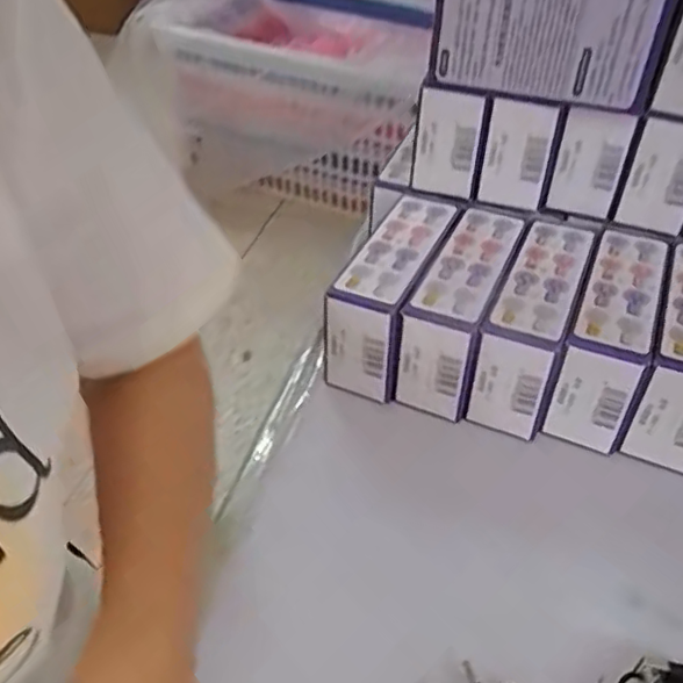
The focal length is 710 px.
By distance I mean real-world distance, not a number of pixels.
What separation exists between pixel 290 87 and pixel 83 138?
1690mm

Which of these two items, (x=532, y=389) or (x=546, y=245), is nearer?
(x=532, y=389)

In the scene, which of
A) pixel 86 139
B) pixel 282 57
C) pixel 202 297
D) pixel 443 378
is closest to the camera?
pixel 86 139

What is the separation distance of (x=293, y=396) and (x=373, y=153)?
148.0 cm

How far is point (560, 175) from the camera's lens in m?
0.478

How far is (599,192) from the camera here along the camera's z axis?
487 mm

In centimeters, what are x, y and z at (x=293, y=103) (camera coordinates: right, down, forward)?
(-12.6, -62.1, 184.6)

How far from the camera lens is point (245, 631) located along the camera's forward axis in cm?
40.7

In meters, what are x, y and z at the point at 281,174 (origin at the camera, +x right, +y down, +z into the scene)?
(-0.173, -0.483, 2.048)

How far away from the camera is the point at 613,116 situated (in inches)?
17.34

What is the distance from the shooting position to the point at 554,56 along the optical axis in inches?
16.57

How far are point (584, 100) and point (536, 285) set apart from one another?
0.384 ft

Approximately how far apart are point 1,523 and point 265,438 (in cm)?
24.0

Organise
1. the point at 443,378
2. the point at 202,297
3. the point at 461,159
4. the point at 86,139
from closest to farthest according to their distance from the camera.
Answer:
1. the point at 86,139
2. the point at 202,297
3. the point at 443,378
4. the point at 461,159

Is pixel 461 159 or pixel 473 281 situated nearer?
pixel 473 281

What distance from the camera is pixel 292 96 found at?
184.4 centimetres

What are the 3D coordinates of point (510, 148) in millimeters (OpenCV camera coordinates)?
(113, -129, 473)

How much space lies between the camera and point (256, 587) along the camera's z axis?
0.420 metres

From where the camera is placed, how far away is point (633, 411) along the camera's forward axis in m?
0.414

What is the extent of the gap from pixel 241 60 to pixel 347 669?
182.1cm

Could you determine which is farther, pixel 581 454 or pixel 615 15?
pixel 581 454

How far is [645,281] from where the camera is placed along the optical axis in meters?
0.436

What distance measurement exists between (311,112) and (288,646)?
160.9cm
